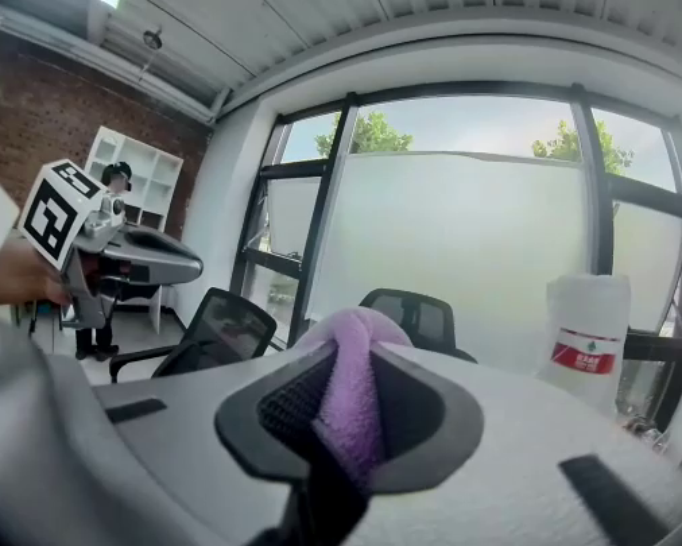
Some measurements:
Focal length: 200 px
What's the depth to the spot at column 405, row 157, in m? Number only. 1.18
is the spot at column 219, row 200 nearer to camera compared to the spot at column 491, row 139 no
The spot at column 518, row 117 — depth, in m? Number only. 0.78
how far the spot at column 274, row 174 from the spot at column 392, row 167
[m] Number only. 1.17
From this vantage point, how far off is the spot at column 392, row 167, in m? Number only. 1.22
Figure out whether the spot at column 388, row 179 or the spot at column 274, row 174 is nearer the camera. spot at column 388, row 179
